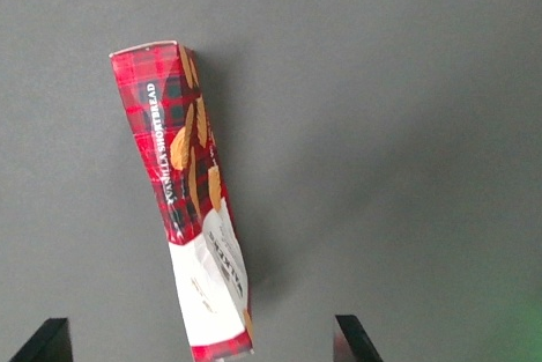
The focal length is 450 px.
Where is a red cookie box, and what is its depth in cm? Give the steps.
Location: (187, 206)
Opposite edges: (147, 44), (234, 355)
Size in pixels = sqrt((234 - 147)^2 + (355 - 44)^2) = 323 px
Physical size ≈ 20.5 cm
Depth = focal length * physical size / size in pixels = 450 * 20.5 / 323 = 28.6 cm
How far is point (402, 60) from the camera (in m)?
0.366
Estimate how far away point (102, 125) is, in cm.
37.0
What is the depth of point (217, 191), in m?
0.361
